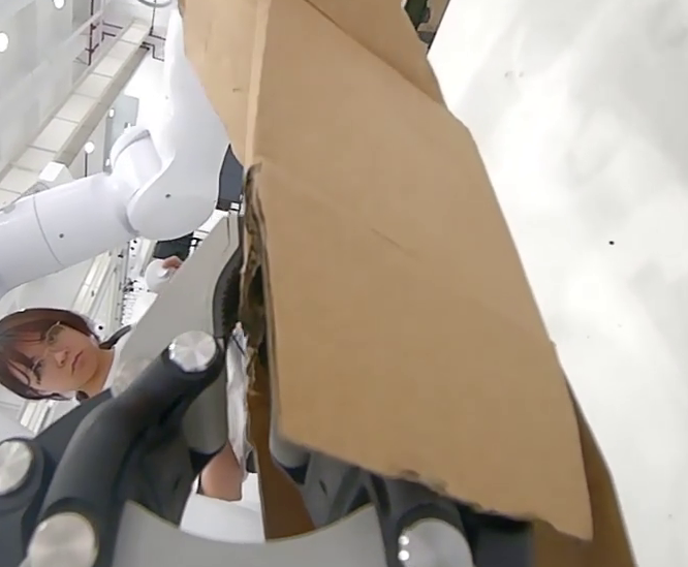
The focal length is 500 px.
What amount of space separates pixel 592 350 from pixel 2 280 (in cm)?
55.6

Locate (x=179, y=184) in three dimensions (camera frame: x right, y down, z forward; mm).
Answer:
(-162, -93, 446)

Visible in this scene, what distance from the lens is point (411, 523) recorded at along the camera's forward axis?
0.226 feet

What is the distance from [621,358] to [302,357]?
0.260m

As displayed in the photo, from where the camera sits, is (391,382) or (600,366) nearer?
(391,382)

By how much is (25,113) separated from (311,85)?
683.1 cm

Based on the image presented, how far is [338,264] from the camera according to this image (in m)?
0.086

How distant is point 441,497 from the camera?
7.5 cm

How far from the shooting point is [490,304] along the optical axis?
0.102 meters

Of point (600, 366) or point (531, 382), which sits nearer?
point (531, 382)

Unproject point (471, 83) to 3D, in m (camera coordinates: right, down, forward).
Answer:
(0.122, -0.195, 0.478)

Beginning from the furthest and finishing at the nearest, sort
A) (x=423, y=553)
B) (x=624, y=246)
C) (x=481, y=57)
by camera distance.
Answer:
(x=481, y=57), (x=624, y=246), (x=423, y=553)

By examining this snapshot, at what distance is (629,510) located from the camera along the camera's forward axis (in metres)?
0.267

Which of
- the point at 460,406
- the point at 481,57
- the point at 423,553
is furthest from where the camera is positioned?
the point at 481,57

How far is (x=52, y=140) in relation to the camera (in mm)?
5552

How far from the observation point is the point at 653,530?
0.253 meters

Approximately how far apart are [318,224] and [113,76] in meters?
7.177

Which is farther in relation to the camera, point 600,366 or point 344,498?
point 600,366

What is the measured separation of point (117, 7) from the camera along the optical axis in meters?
5.957

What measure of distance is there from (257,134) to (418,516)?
6.6cm

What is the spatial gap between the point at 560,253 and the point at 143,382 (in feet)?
1.033

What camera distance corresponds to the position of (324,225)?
8.8 centimetres

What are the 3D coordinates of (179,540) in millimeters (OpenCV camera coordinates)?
(-21, 32, 62)
